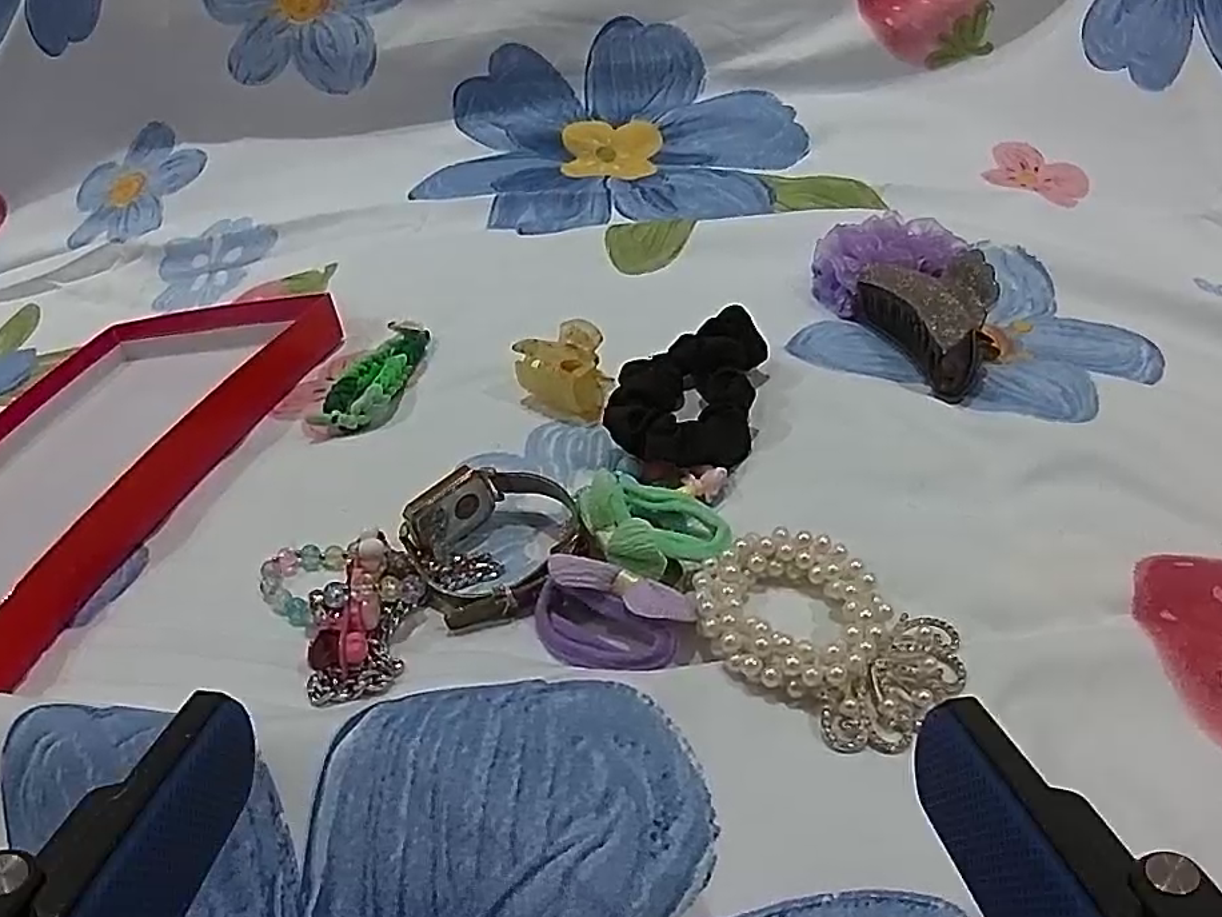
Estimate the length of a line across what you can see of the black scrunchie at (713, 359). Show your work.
Real size ≈ 5.4 cm
Edge pixels: (619, 371), (754, 395)
Size in pixels = √((754 - 619)² + (395 - 371)²) = 137 px
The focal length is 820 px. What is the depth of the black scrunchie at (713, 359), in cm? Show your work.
Depth = focal length × real size / size in pixels = 820 × 5.4 / 137 = 32.3 cm
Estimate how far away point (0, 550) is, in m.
0.34
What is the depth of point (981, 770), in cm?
8.9
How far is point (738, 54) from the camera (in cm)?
59.0
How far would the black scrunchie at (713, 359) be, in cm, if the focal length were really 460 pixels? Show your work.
Depth = focal length × real size / size in pixels = 460 × 5.4 / 137 = 18.1 cm
